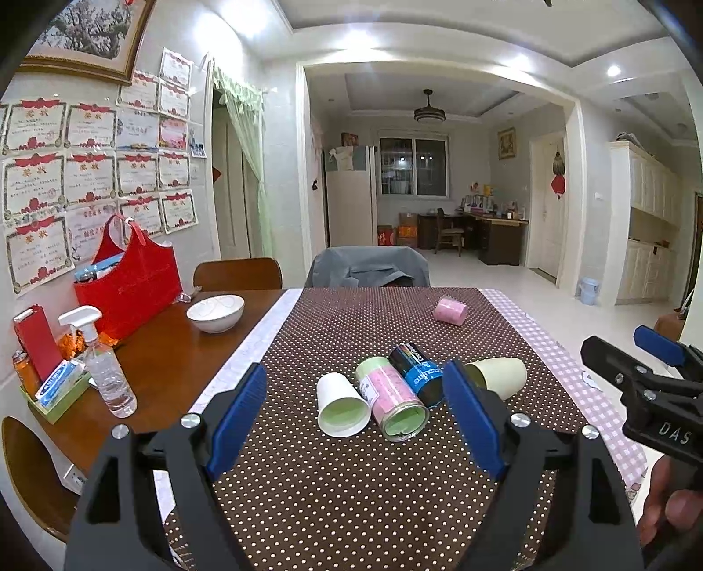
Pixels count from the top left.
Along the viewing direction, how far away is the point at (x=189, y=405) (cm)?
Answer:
38.8 centimeters
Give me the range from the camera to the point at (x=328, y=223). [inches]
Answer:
155.3 inches
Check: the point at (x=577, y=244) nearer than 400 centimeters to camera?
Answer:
yes
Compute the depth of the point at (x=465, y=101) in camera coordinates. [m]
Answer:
3.184 meters
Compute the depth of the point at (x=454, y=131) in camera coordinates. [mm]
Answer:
4228 millimeters
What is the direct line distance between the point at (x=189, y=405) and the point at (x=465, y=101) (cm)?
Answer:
474.7 centimeters
